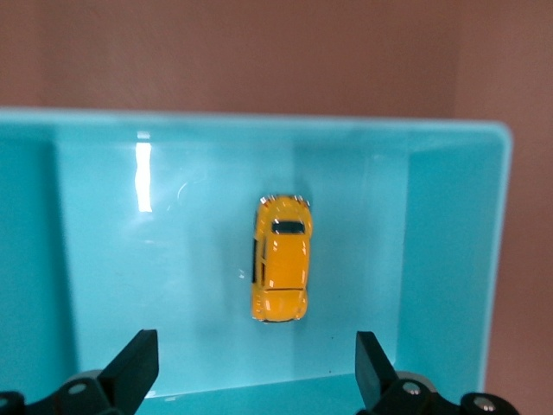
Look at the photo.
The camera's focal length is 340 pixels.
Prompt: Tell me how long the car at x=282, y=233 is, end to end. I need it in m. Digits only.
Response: 0.094

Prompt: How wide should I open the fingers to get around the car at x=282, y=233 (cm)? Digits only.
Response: 4.1

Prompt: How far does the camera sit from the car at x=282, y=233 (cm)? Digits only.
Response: 24.1

